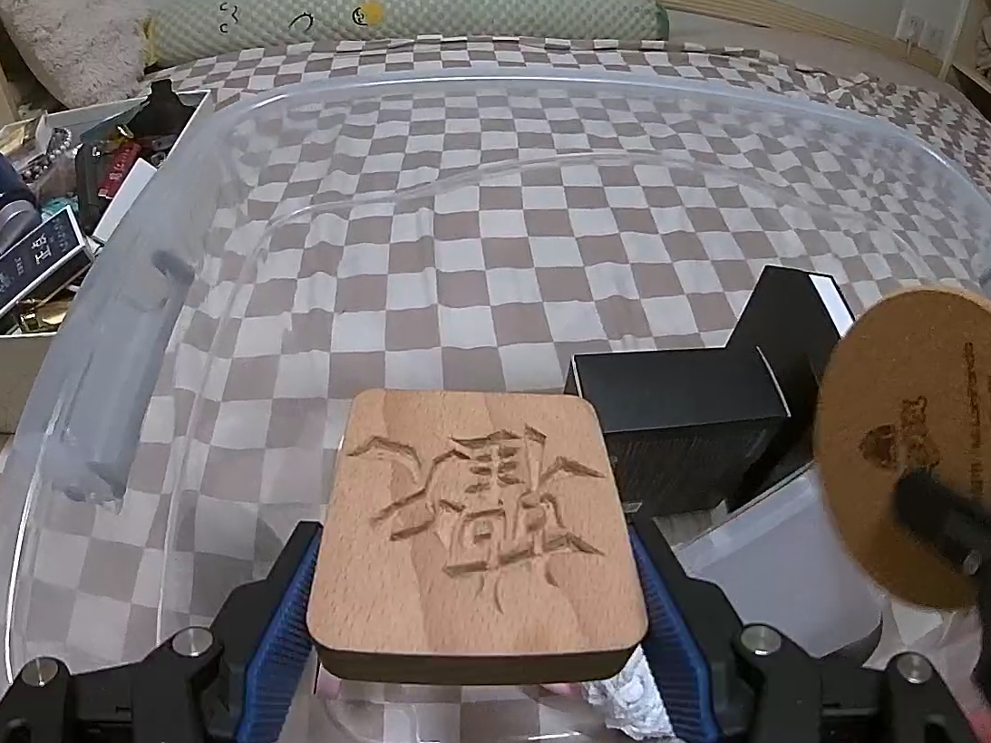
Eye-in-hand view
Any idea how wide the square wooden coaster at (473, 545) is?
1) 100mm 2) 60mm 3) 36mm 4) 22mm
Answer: 2) 60mm
